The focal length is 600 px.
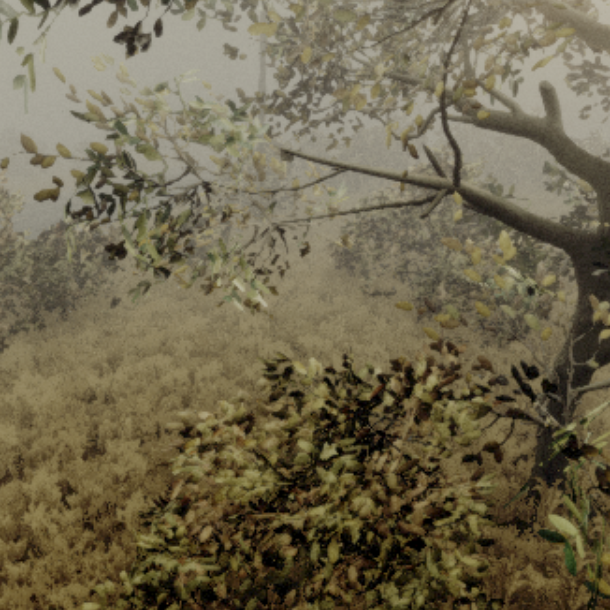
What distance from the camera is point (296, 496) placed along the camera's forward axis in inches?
168

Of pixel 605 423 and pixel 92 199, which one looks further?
pixel 605 423

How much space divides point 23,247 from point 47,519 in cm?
717

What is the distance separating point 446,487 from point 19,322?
34.5 ft

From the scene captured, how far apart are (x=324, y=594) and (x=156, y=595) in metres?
1.26

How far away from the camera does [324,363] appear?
11.1m

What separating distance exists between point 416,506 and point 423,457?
164 inches

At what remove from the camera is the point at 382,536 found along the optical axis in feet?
12.2

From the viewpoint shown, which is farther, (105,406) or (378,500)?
(105,406)

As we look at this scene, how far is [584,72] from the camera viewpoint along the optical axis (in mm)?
10694

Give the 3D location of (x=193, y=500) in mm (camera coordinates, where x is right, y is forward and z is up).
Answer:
(-960, 4911, -1675)

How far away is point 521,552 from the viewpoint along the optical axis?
646 cm

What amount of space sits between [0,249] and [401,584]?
9913 mm

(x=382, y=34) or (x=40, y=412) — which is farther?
(x=40, y=412)

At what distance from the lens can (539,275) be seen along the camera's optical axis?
16.8 ft

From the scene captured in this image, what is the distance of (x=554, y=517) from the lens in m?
3.38

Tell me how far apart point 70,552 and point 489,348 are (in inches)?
335

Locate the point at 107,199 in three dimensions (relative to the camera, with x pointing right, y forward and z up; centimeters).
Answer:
(-170, 496, 90)

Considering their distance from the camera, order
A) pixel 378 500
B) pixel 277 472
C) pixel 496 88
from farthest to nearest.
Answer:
1. pixel 496 88
2. pixel 277 472
3. pixel 378 500

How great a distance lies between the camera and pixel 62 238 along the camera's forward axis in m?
12.7

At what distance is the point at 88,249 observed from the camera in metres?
13.4

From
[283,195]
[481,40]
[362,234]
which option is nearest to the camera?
[481,40]
